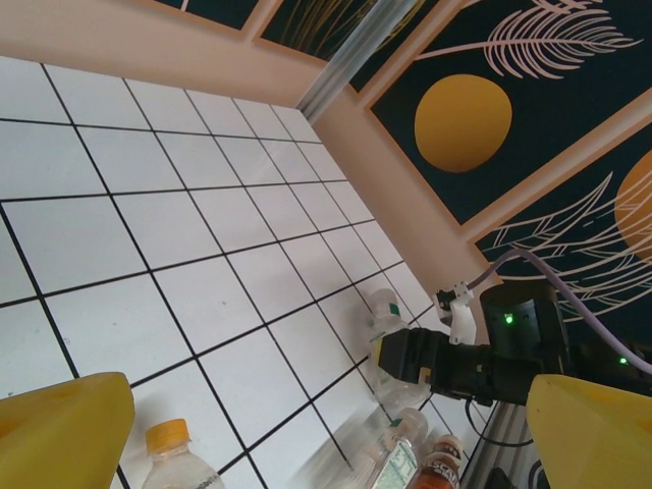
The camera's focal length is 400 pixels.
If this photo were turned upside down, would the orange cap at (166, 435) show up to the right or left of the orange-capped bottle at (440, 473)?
right
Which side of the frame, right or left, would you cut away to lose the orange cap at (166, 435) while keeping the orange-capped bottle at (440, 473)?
left
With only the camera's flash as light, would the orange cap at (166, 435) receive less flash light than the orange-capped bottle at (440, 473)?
no
